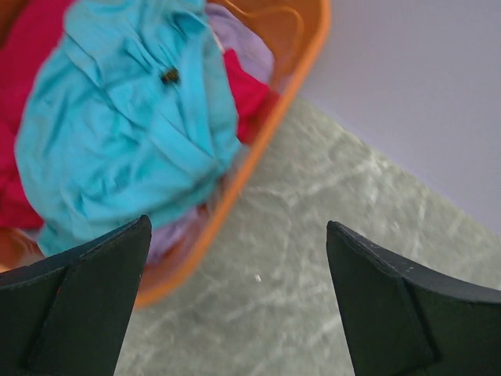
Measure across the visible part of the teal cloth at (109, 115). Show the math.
Real size ≈ 19.6 cm
Edge pixels: (17, 140), (228, 85)
Size in pixels = sqrt((228 - 17)^2 + (140 - 85)^2) = 218 px
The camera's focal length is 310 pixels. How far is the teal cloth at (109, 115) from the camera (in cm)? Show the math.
Distance from the camera = focal length * real size / size in pixels = 310 * 19.6 / 218 = 27.9 cm
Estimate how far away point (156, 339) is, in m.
0.367
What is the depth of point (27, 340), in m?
0.069
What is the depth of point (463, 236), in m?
0.536
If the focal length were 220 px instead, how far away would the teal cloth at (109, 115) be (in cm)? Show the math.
Distance from the camera = focal length * real size / size in pixels = 220 * 19.6 / 218 = 19.8 cm
